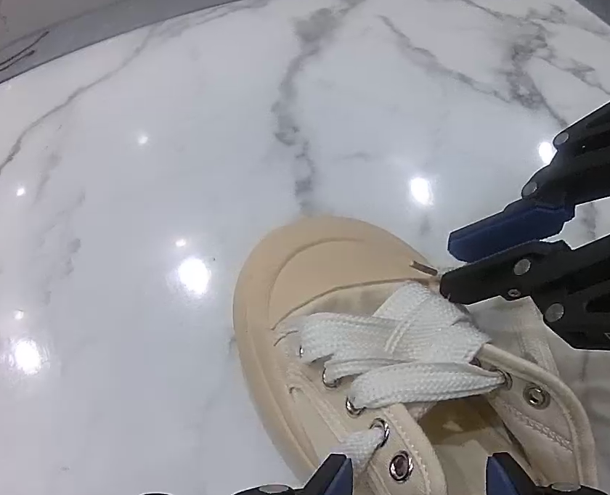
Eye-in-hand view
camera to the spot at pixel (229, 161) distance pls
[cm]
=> 35.7 cm
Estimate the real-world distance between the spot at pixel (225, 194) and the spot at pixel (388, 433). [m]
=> 0.216 m
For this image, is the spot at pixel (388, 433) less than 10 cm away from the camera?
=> no
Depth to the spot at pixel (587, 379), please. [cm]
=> 25.8 cm
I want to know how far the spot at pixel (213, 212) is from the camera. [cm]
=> 33.0 cm
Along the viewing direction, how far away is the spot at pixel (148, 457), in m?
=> 0.240 m
